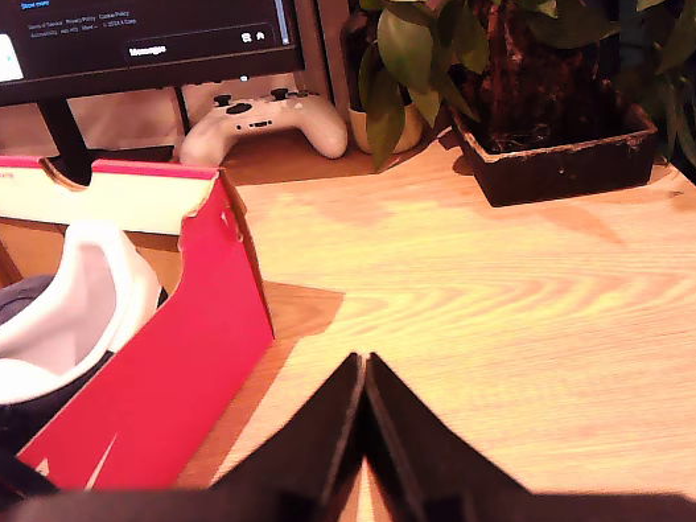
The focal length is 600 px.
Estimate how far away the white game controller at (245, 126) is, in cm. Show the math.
Real size ≈ 14.4 cm
Opposite edges: (191, 129), (343, 121)
Apparent size = √((343 − 191)² + (129 − 121)²) = 152 px
Distance = focal length × real size ÷ apparent size = 600 × 14.4 ÷ 152 = 56.8 cm
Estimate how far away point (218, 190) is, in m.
0.28
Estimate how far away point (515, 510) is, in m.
0.06
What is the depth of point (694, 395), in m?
0.28
